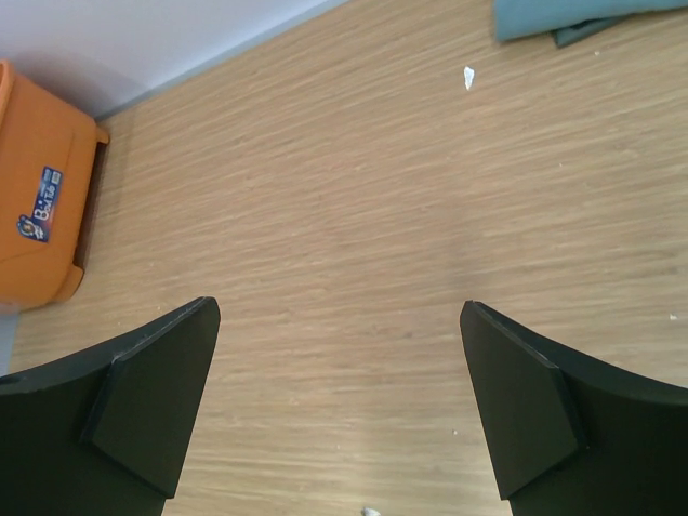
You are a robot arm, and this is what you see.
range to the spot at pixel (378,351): 40.6 centimeters
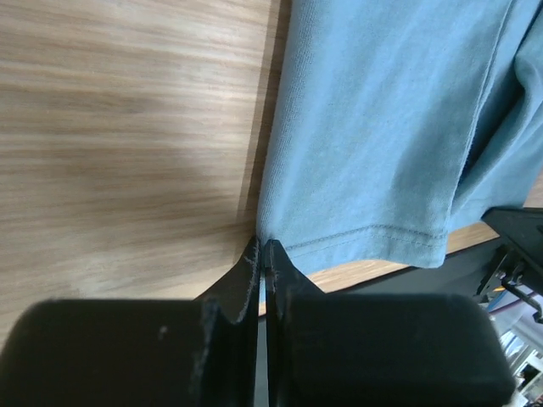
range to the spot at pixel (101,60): 8.5 centimeters
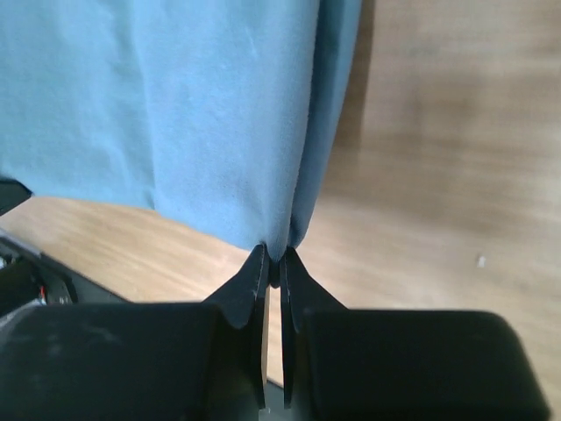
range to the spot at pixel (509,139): 12.4 centimeters
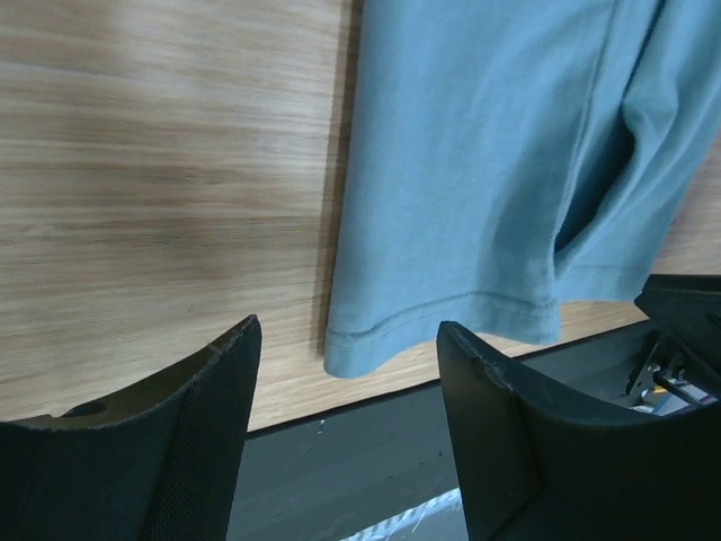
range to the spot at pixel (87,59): 10.6 centimeters
